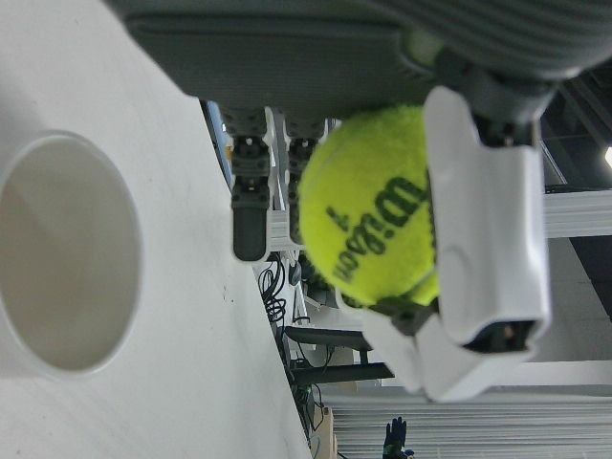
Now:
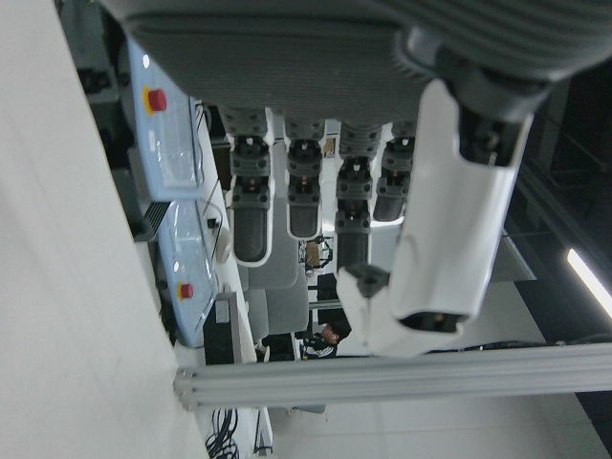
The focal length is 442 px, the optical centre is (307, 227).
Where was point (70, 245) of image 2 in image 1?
[141, 60]
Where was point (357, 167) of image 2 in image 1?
moved
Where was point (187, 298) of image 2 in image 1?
hidden
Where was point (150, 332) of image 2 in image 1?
[211, 174]
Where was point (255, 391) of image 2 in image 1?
hidden
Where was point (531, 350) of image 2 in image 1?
[586, 193]
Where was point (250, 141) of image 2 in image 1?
on the gripper
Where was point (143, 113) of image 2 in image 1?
out of view
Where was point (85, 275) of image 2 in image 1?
[156, 96]
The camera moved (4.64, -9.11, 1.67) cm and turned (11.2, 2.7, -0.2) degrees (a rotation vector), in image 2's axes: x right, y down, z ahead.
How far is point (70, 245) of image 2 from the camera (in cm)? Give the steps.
In image 1: (141, 60)
Lens distortion: small
Corrected for the turn = (141, 60) rotated by (-11.2, -2.7, 0.2) degrees = (127, 150)
Shift in y = 150 - 245 = -95 px
Pixels from centre = 150 - 227 = -77 px
Depth = (focal length * move down - pixels from centre * move ahead) / shift = (442 * (-9.11) - (-77) * 1.67) / (-95) = (-4026.62 - (-128.59)) / (-95) = -3898.03 / (-95) = 41.0 cm
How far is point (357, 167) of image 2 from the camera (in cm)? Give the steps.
In image 1: it moved, so can't triangulate
Depth by eye ~ 20.4 cm
